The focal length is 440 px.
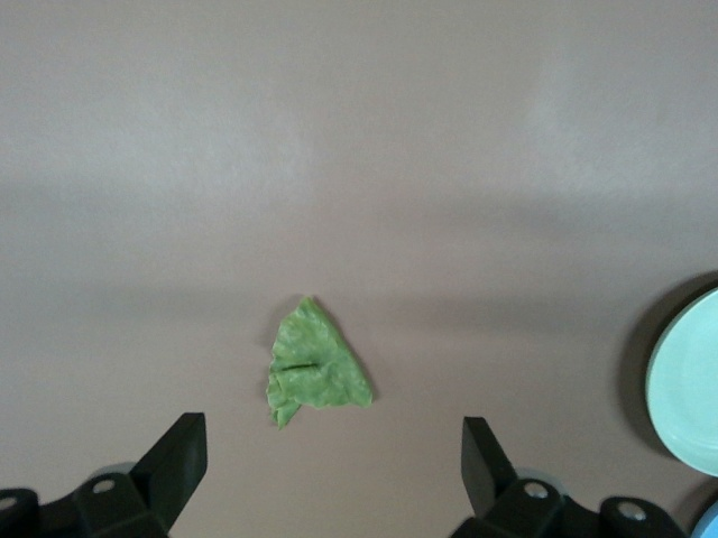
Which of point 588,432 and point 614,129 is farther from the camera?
point 588,432

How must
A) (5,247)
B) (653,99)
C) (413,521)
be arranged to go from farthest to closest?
(413,521) > (5,247) > (653,99)

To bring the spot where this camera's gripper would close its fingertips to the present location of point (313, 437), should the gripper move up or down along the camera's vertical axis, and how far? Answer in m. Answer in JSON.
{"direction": "down", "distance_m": 0.098}

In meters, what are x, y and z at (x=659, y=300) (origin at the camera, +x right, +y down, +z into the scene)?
(0.269, 0.025, 0.392)

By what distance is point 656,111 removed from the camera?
358 millimetres

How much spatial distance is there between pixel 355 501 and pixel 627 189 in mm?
390

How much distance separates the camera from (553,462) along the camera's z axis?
0.427m

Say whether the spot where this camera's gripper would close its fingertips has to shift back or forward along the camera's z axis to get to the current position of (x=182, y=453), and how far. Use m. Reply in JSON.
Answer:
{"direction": "back", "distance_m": 0.033}

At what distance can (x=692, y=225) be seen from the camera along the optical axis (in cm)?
37.7

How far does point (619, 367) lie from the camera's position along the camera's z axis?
406 mm

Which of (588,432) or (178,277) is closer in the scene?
(178,277)

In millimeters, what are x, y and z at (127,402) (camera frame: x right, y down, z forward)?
(-228, 125, 418)

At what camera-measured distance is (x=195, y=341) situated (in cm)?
40.4

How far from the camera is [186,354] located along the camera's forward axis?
407mm

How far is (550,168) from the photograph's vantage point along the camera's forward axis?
368 mm

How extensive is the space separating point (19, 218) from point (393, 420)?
0.386m

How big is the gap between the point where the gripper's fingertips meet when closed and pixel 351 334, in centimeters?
23.7

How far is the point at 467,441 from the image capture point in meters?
0.142

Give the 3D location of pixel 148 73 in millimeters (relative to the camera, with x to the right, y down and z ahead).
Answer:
(-176, -165, 355)

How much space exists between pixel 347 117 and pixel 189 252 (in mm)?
182

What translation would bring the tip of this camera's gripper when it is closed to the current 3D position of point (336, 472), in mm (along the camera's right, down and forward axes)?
(-16, 136, 268)

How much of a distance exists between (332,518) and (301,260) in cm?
27.0

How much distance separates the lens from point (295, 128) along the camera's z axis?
36.3 cm

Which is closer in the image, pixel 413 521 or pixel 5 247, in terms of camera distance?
pixel 5 247

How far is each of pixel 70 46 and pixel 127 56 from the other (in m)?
0.046

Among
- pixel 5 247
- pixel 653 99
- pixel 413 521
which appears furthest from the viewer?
pixel 413 521

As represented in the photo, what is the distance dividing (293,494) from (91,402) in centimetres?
21.8
